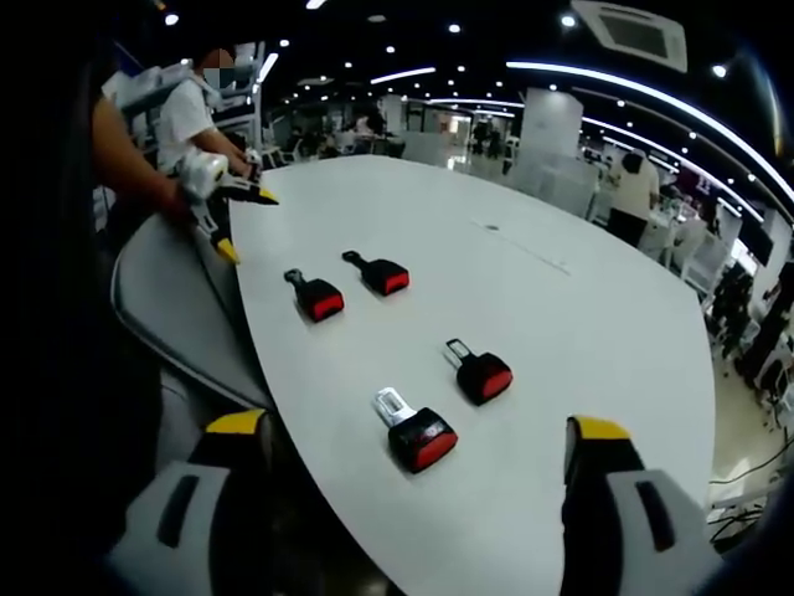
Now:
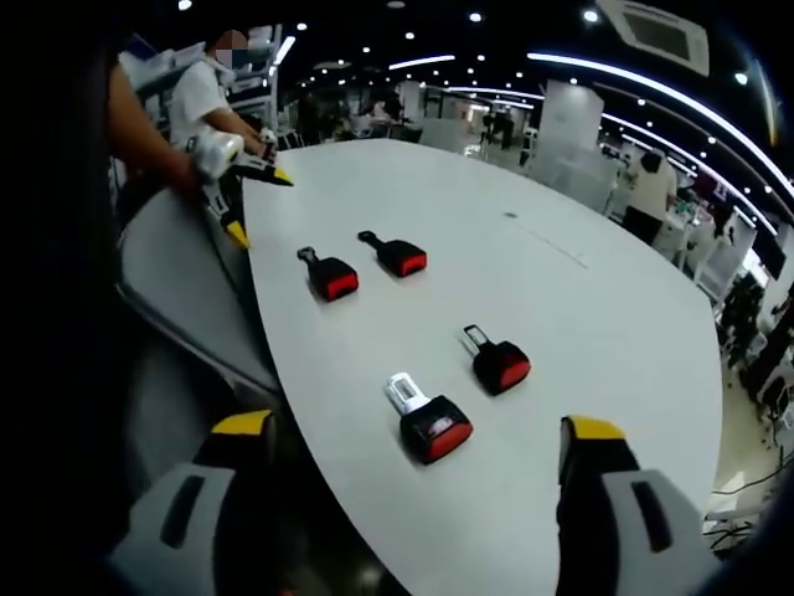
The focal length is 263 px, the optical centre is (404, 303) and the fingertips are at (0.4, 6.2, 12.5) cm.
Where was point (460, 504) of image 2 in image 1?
[450, 510]
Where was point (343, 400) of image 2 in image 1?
[333, 415]
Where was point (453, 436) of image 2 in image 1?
[439, 445]
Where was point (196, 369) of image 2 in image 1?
[191, 391]
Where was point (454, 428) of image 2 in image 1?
[440, 438]
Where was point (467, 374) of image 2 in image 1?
[450, 386]
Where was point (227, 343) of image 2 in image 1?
[219, 363]
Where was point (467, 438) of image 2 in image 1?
[452, 448]
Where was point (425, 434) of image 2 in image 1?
[412, 444]
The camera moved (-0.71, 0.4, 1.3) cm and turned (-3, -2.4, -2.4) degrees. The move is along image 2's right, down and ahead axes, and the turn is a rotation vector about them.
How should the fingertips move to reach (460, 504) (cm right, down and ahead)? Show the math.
In image 1: (450, 510)
Lens distortion: too large to triangulate
Depth by eye ≈ 16.5 cm
Right of the camera ≈ 4.6 cm
Down from the camera ≈ 16.5 cm
From the fingertips = (right, down, depth) - fingertips = (4.6, 16.5, 16.5) - (0.4, 6.2, 12.5) = (4.2, 10.3, 4.0) cm
Between the fingers? no
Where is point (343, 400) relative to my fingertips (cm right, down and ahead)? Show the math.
In image 1: (333, 415)
Lens distortion: small
Without the rotation = (333, 415) rotated by (3, 2.4, 2.4) degrees = (342, 395)
Parallax in y = 395 - 400 = -5 px, too small to triangulate
Depth by eye ≈ 23.4 cm
Right of the camera ≈ -5.9 cm
Down from the camera ≈ 9.3 cm
From the fingertips = (right, down, depth) - fingertips = (-5.9, 9.3, 23.4) - (0.4, 6.2, 12.5) = (-6.3, 3.1, 10.9) cm
Between the fingers? no
